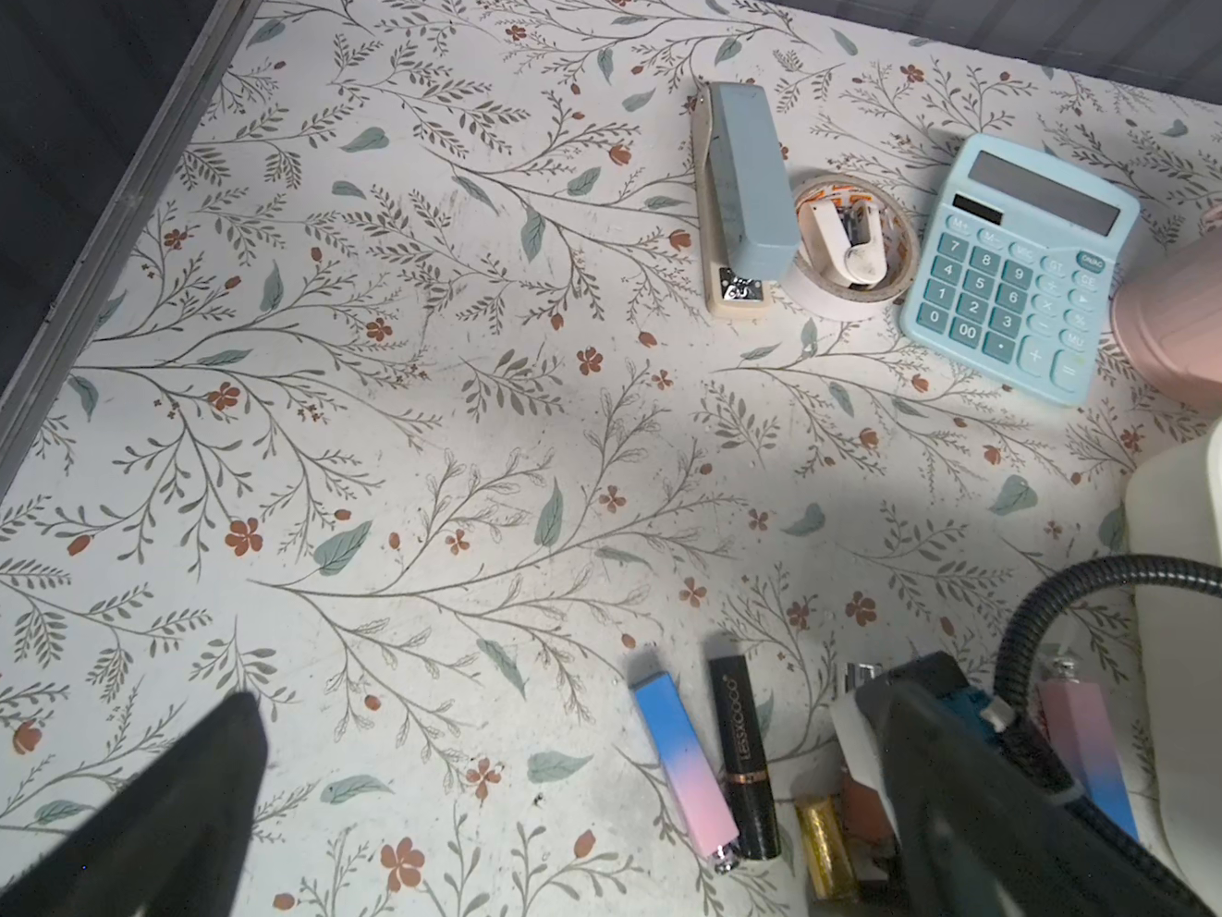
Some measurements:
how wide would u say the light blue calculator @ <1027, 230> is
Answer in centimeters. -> Probably around 12.1 centimetres.
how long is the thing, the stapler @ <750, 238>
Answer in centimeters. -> Roughly 14.2 centimetres.
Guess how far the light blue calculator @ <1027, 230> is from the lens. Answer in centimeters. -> Roughly 41.0 centimetres from the viewpoint.
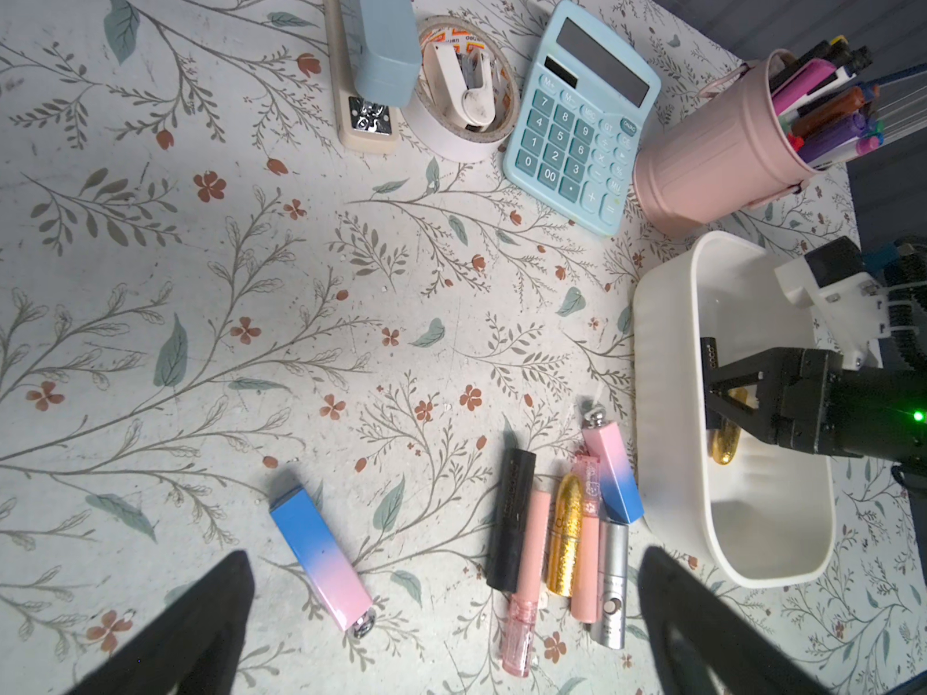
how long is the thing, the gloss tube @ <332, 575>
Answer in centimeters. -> Roughly 8.3 centimetres.
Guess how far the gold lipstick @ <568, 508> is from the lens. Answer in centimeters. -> Roughly 26.9 centimetres from the viewpoint.
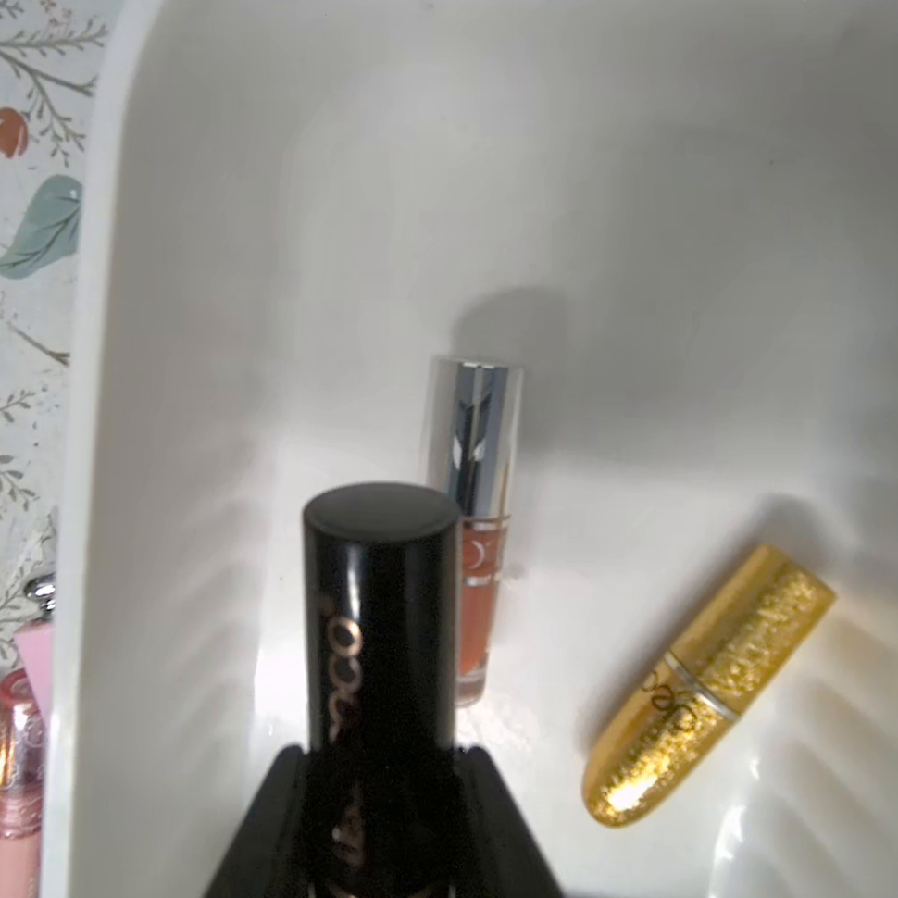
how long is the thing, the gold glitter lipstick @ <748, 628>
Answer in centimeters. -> Roughly 7.3 centimetres.
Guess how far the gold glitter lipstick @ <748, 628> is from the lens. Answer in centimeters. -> Roughly 14.1 centimetres from the viewpoint.
